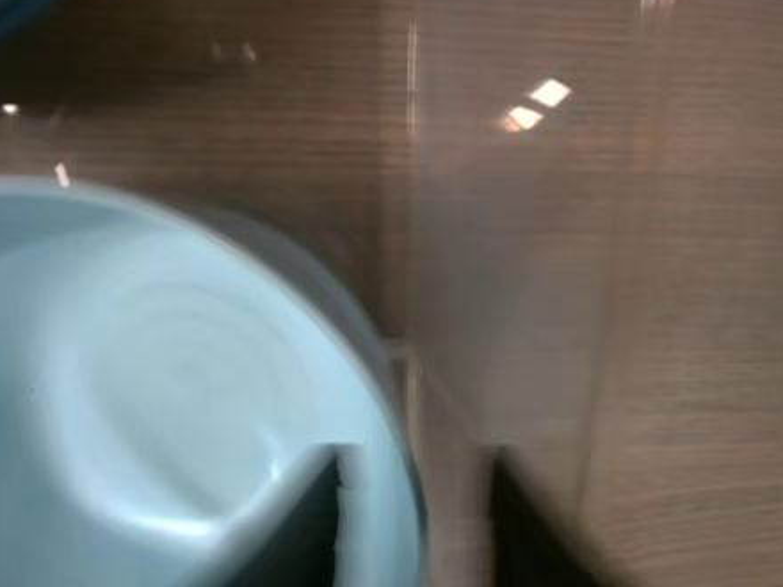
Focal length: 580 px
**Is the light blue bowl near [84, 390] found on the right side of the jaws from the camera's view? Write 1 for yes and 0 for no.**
0

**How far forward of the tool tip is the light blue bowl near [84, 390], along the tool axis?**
Still 5.9 centimeters.

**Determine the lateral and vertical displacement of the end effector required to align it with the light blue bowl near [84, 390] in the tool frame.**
The gripper should go 9.4 centimeters left and 3.0 centimeters down.

